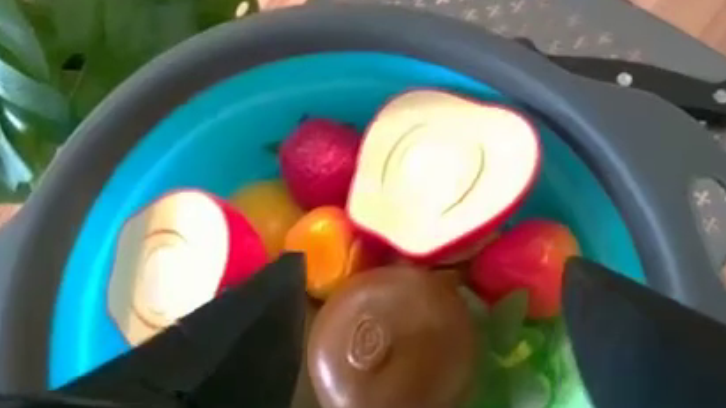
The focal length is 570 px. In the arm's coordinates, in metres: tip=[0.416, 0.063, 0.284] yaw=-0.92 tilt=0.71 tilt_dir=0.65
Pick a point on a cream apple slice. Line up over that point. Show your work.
Cream apple slice: pixel (446, 170)
Spot straight below the gripper: (421, 322)
Error right in the image ≈ 0.009 m
Error up in the image ≈ 0.047 m
Image right, in the arm's axes = (cos(yaw), sin(yaw)) = (cos(-0.92), sin(-0.92)) = (0.606, -0.796)
Image up, in the arm's axes = (-sin(yaw), cos(yaw)) = (0.796, 0.606)
Move = error right × image right + error up × image up = 0.009 × (0.606, -0.796) + 0.047 × (0.796, 0.606) = (0.043, 0.021) m
Goal = tip + move = (0.416, 0.063) + (0.043, 0.021) = (0.459, 0.084) m
Length of the move = √(0.043² + 0.021²) = 0.048 m
Lined up to begin with (within 0.02 m)? 0.048 ≥ 0.02, so no
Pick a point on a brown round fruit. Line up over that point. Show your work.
Brown round fruit: pixel (391, 345)
Spot straight below the gripper: (421, 322)
Error right in the image ≈ -0.008 m
Error up in the image ≈ -0.005 m
Image right, in the arm's axes = (cos(yaw), sin(yaw)) = (cos(-0.92), sin(-0.92)) = (0.606, -0.796)
Image up, in the arm's axes = (-sin(yaw), cos(yaw)) = (0.796, 0.606)
Move = error right × image right + error up × image up = -0.008 × (0.606, -0.796) + (-0.005) × (0.796, 0.606) = (-0.009, 0.003) m
Goal = tip + move = (0.416, 0.063) + (-0.009, 0.003) = (0.407, 0.066) m
Length of the move = √((-0.009)² + 0.003²) = 0.009 m
Lined up to begin with (within 0.02 m)? 0.009 < 0.02, so yes
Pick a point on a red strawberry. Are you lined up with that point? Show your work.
Red strawberry: pixel (320, 143)
Spot straight below the gripper: (421, 322)
Error right in the image ≈ -0.031 m
Error up in the image ≈ 0.063 m
Image right, in the arm's axes = (cos(yaw), sin(yaw)) = (cos(-0.92), sin(-0.92)) = (0.606, -0.796)
Image up, in the arm's axes = (-sin(yaw), cos(yaw)) = (0.796, 0.606)
Move = error right × image right + error up × image up = -0.031 × (0.606, -0.796) + 0.063 × (0.796, 0.606) = (0.031, 0.063) m
Goal = tip + move = (0.416, 0.063) + (0.031, 0.063) = (0.447, 0.126) m
Length of the move = √(0.031² + 0.063²) = 0.070 m
Lined up (within 0.02 m)? 0.070 ≥ 0.02, so no
